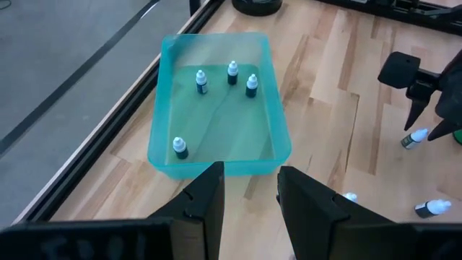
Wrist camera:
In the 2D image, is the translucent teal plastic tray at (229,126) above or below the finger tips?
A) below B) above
B

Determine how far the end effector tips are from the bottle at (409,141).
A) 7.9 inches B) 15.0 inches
B

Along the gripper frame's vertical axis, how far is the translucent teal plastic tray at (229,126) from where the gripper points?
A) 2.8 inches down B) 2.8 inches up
A

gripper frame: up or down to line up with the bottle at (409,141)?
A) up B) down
B

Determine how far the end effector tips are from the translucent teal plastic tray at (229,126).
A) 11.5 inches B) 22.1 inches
A

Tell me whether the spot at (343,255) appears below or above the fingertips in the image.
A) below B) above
A

